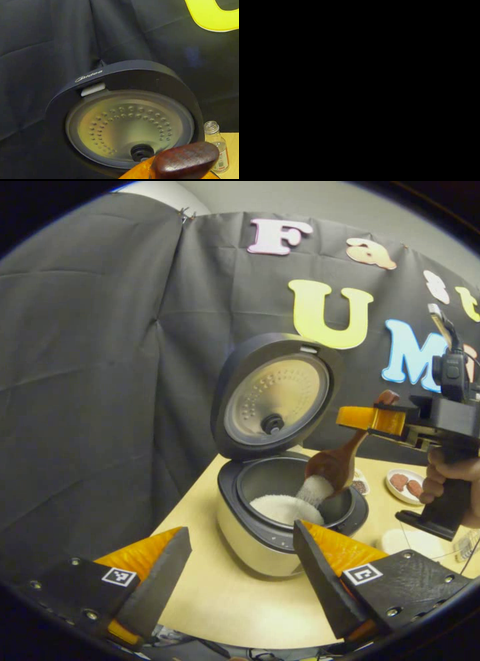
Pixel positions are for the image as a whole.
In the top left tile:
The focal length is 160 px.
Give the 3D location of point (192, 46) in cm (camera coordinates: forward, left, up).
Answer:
(55.5, -28.0, 19.8)

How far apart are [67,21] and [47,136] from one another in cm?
69.0

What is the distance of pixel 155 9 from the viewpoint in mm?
610

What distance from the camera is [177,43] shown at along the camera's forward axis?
0.593 meters

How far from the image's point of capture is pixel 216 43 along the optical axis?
18.99 inches

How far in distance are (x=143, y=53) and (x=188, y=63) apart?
0.235m

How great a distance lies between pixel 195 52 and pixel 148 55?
23.4 cm

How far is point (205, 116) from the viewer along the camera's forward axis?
61.4cm

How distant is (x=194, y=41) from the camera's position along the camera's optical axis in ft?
1.775

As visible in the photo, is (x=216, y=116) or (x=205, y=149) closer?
(x=205, y=149)

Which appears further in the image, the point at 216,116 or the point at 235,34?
the point at 216,116

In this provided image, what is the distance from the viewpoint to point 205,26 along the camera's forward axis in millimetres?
479

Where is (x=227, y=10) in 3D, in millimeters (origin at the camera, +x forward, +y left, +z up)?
(402, -362, 340)

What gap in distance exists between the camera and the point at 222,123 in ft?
1.829

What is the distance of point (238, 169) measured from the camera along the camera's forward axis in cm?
30.9

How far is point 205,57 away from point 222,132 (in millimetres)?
399

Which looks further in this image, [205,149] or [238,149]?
[238,149]
